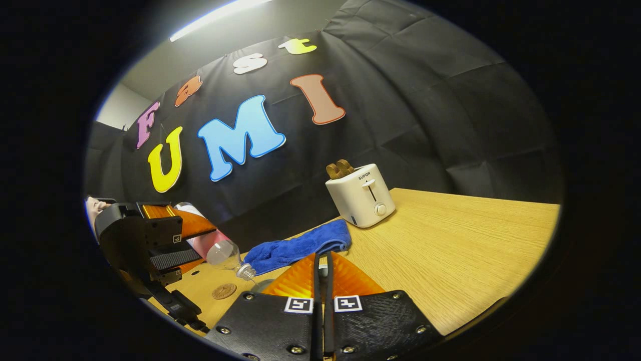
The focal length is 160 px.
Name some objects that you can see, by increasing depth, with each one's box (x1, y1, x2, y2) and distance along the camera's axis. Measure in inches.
- white toaster: [326, 163, 395, 228]; 15.3 in
- blue towel: [244, 219, 351, 275]; 16.0 in
- colorful letter cutout: [197, 95, 286, 182]; 24.2 in
- colorful letter cutout: [290, 74, 346, 125]; 26.6 in

